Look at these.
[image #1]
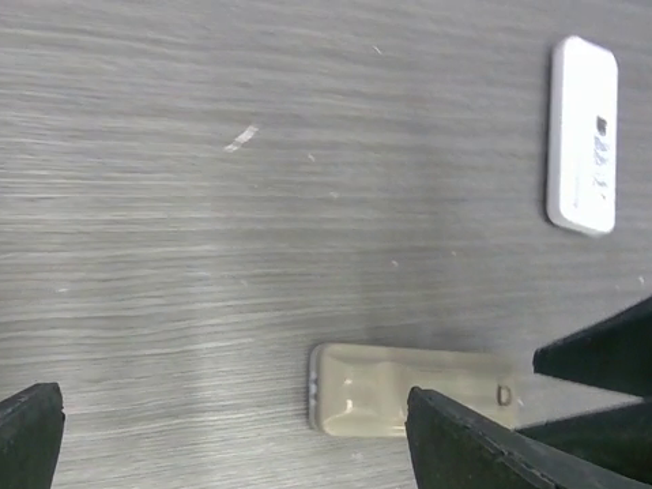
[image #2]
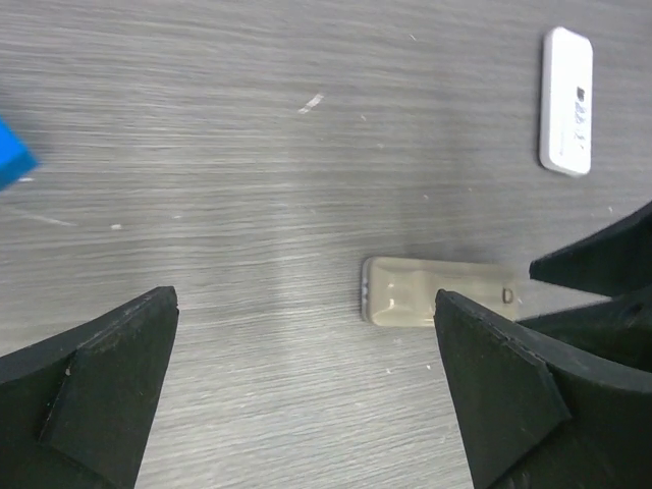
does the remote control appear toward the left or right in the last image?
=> right
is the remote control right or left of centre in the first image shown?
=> right
